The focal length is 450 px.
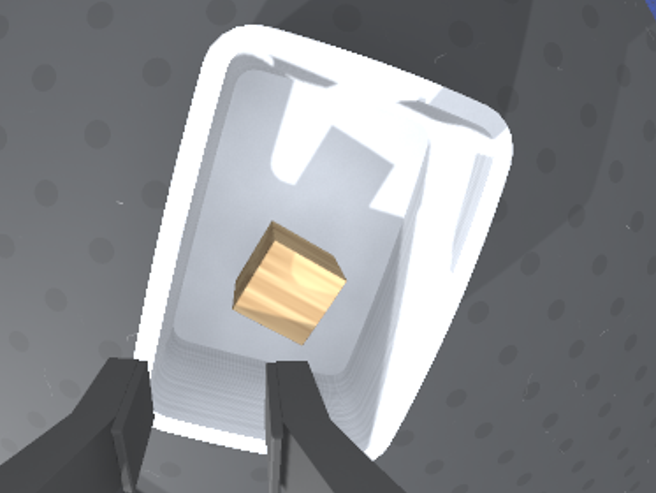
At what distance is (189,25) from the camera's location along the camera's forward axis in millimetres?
150

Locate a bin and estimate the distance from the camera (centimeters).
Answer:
[335,198], 17.5 centimeters

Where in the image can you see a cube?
[287, 284]

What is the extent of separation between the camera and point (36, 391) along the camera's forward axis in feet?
0.597

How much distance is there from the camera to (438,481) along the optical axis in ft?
0.771

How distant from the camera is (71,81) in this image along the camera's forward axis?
14.7 centimetres

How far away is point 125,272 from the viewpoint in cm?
17.3

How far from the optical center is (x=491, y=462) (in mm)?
238

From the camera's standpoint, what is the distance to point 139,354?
0.407 ft

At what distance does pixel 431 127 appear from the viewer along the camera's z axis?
0.540 ft

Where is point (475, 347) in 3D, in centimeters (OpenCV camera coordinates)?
(7.3, 4.9, 21.0)

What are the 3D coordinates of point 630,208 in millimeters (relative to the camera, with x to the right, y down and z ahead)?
(164, -19, 204)
